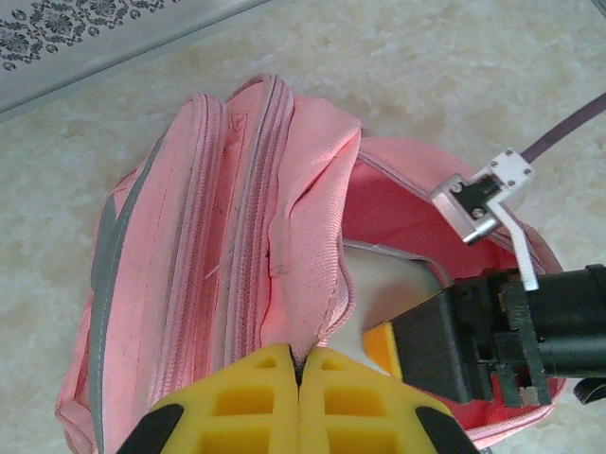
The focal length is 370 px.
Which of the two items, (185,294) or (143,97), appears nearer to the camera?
(185,294)

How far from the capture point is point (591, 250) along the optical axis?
0.448 meters

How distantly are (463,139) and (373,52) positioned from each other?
0.175 metres

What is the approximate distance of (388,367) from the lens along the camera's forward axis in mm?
221

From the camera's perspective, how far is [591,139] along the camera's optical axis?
481mm

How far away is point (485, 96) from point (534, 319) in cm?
40.8

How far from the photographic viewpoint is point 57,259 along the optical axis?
47.2 cm

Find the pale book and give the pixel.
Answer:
(383, 288)

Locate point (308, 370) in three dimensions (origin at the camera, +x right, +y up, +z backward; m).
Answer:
(0.002, -0.029, -0.077)

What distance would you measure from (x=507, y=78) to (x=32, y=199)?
2.175 feet

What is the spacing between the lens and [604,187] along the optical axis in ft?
1.527

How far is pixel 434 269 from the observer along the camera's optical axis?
0.285 metres

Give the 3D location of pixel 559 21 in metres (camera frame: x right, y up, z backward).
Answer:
(0.371, 0.296, -0.522)

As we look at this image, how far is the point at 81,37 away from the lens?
1.626 feet

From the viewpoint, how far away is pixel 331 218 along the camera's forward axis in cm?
10.8

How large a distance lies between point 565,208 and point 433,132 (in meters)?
0.189

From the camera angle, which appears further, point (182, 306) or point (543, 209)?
point (543, 209)

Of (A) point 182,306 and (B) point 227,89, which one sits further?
(B) point 227,89
